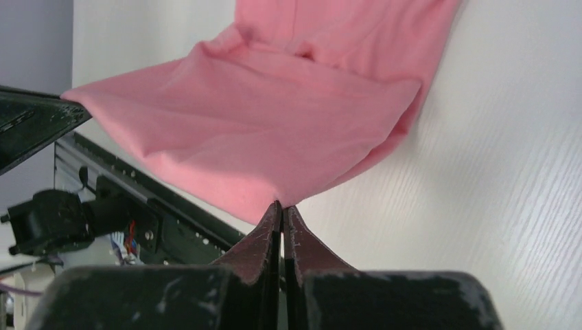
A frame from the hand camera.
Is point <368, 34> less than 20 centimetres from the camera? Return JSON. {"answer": false}
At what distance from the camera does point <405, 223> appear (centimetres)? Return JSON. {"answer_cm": 26.4}
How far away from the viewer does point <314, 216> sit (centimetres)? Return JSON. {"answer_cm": 31.3}
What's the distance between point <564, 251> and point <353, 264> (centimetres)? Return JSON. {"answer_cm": 16.2}
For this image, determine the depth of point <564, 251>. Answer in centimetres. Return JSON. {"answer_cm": 20.6}
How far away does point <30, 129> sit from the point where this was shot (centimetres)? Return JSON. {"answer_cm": 22.0}
